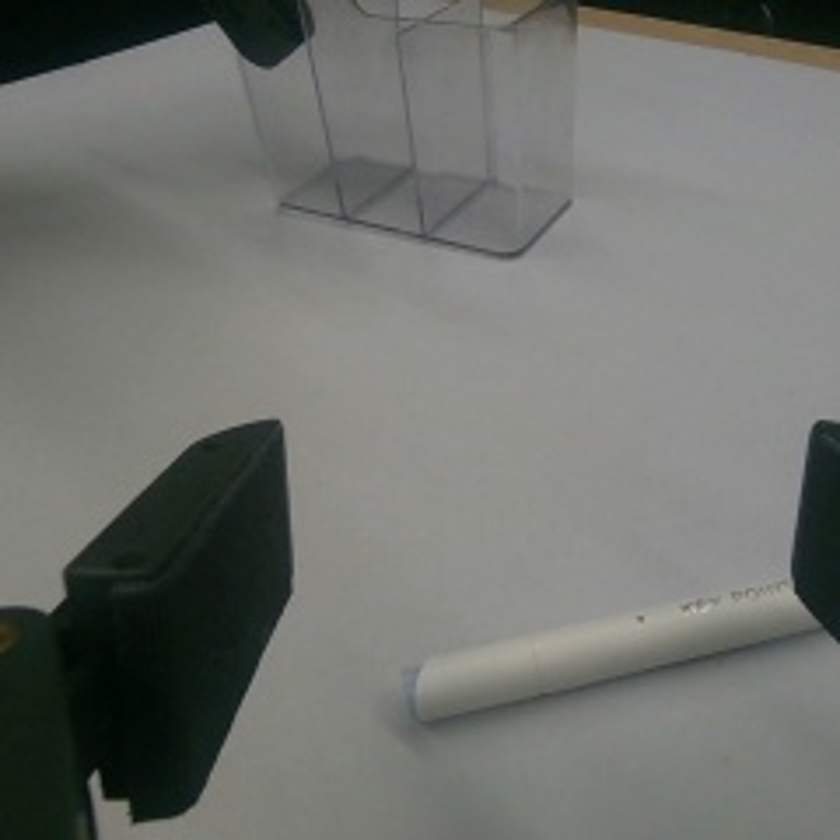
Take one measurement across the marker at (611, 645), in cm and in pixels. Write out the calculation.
True size ≈ 1.2 cm
Edges: (605, 620), (619, 678)
Apparent size = √((619 - 605)² + (678 - 620)²) = 60 px
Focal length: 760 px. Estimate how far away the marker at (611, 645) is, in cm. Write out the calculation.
Distance from the camera = focal length × true size / apparent size = 760 × 1.2 / 60 = 15.2 cm
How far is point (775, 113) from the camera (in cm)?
38.7
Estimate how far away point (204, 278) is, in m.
0.31
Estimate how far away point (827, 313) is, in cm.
25.9
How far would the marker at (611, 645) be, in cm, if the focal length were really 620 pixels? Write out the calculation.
Distance from the camera = focal length × true size / apparent size = 620 × 1.2 / 60 = 12.4 cm
